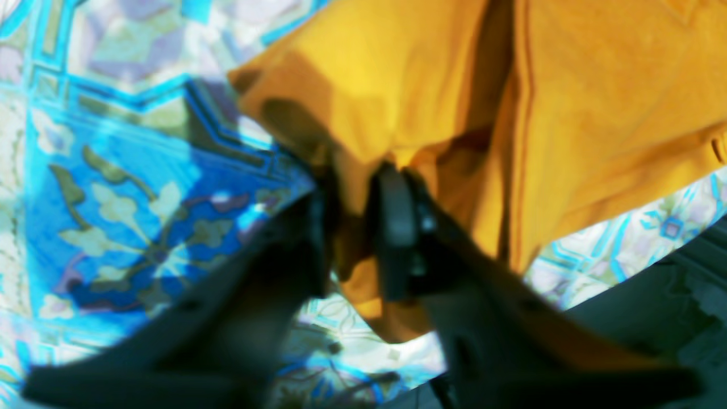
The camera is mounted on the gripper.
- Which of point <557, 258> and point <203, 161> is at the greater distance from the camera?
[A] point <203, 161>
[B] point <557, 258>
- [B] point <557, 258>
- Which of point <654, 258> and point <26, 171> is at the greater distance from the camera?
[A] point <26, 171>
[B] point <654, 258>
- [B] point <654, 258>
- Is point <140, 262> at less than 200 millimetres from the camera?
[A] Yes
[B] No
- [A] Yes
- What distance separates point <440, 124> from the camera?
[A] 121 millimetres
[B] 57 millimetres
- [A] 121 millimetres
